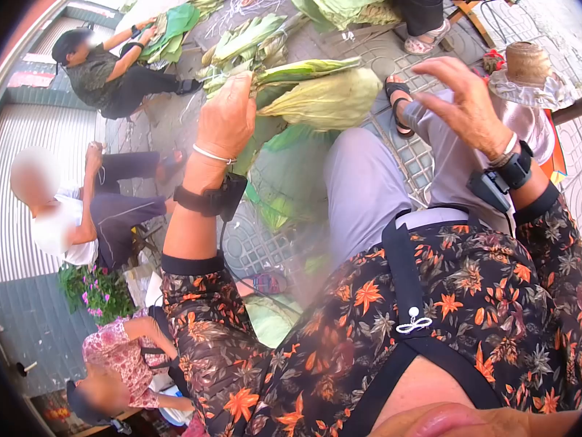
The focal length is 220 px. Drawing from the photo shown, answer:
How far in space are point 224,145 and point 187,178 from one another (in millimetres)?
67

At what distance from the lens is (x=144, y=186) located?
1.288 metres

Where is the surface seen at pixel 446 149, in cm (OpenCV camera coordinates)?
(24.7, -10.9, 28.2)

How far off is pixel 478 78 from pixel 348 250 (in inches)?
13.48

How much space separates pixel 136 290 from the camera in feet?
3.944

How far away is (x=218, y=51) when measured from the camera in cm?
74.8

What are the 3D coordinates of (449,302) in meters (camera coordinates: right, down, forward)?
(0.156, 0.086, 0.171)

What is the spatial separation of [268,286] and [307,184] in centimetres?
42.0

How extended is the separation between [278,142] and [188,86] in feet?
2.483

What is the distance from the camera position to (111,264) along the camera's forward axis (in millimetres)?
814

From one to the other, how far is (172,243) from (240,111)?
0.621ft

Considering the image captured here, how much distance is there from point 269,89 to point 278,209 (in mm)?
475

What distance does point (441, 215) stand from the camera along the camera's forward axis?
29.0 cm

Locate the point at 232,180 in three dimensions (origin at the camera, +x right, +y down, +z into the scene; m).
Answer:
(-0.084, -0.053, 0.311)

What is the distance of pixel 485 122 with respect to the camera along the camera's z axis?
0.155m

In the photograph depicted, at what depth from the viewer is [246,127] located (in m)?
0.266

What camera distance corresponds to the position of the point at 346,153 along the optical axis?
0.405 m

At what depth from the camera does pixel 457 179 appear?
0.903 ft
